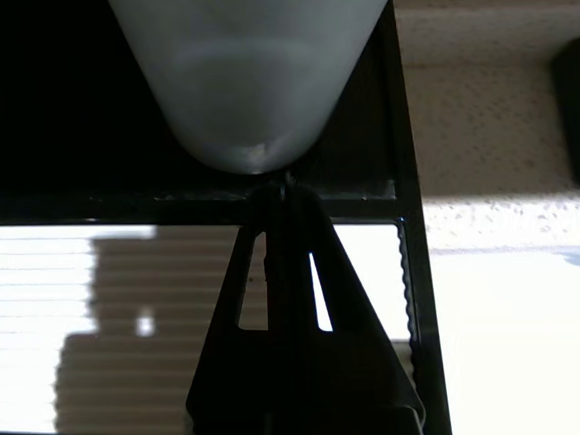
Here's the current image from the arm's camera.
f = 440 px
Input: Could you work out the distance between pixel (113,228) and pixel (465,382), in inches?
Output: 11.1
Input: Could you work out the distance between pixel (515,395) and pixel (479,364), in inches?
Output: 1.3
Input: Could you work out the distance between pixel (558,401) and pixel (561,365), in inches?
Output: 1.0
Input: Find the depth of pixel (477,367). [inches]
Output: 13.0
